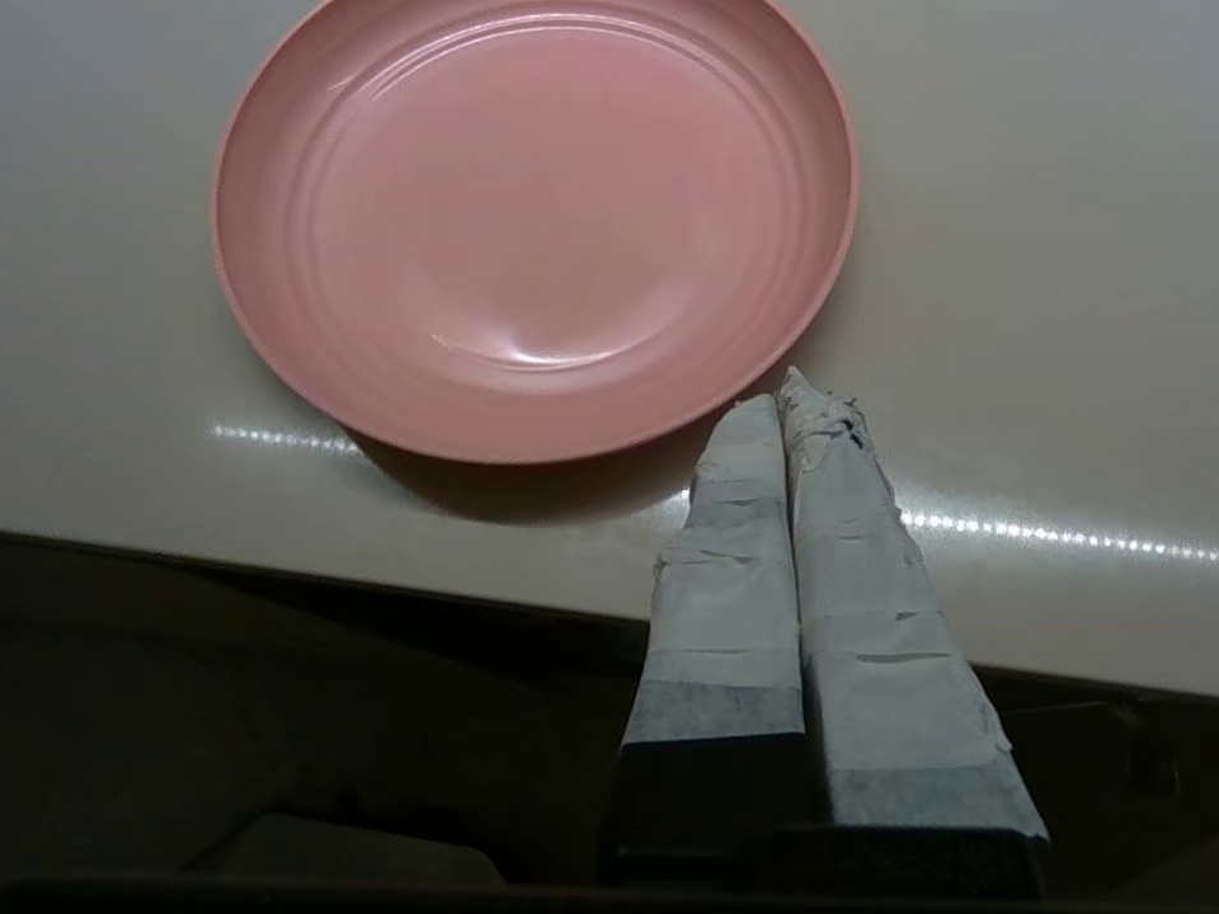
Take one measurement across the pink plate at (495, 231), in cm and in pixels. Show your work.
Physical size ≈ 19.0 cm
Edges: (213, 231), (851, 231)
Size in pixels = 851 - 213 = 638 px
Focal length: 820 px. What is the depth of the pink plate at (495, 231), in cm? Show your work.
Depth = focal length × physical size / size in pixels = 820 × 19.0 / 638 = 24.4 cm
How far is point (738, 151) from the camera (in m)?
0.275
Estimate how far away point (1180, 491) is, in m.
0.244
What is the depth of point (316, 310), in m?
0.250
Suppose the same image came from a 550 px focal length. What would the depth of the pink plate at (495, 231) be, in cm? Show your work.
Depth = focal length × physical size / size in pixels = 550 × 19.0 / 638 = 16.4 cm
